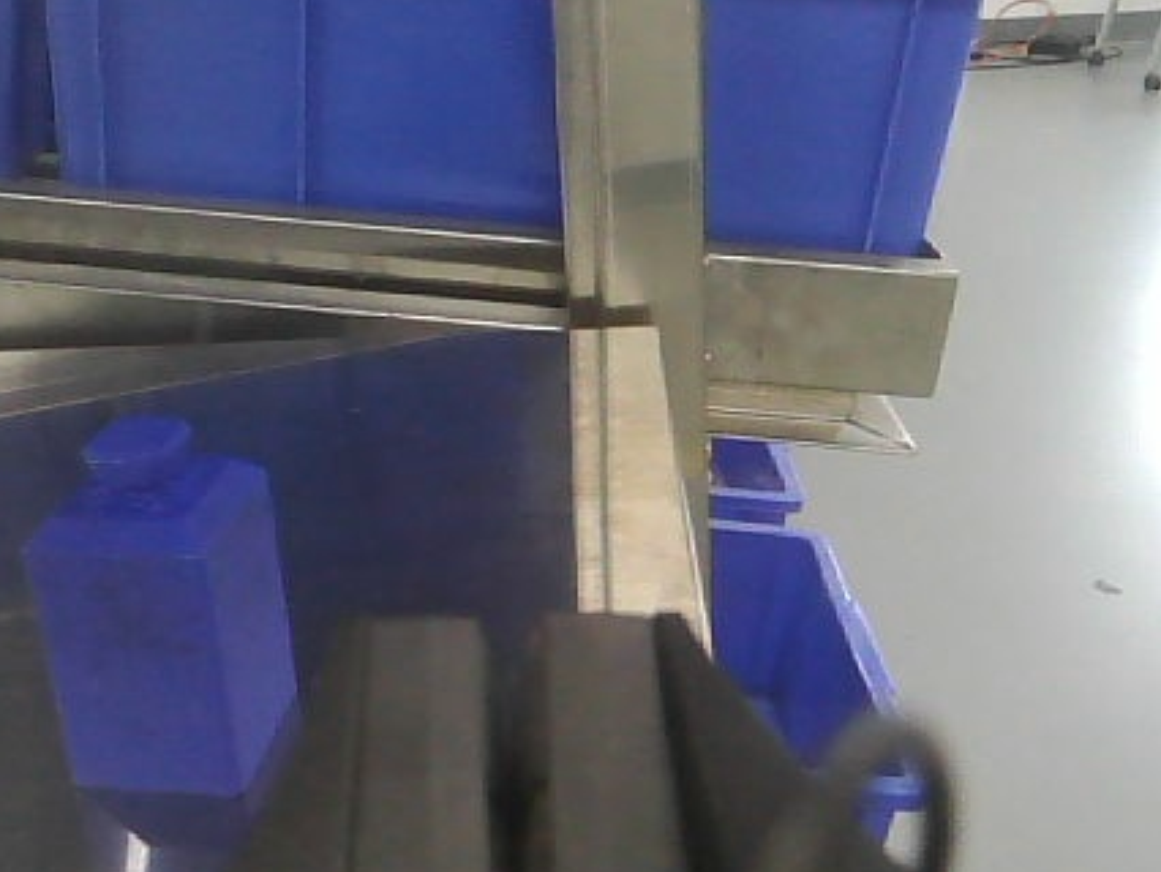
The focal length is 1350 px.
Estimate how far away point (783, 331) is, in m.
0.661
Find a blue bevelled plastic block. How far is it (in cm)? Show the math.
Pixel: (159, 570)
Edges: (132, 417), (186, 795)
Apparent size = sqrt((186 - 132)^2 + (795 - 417)^2) = 382 px
Physical size ≈ 9.3 cm
Distance from the camera = focal length * physical size / apparent size = 1350 * 9.3 / 382 = 32.9 cm
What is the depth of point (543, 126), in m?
0.653
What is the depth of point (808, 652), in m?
1.138
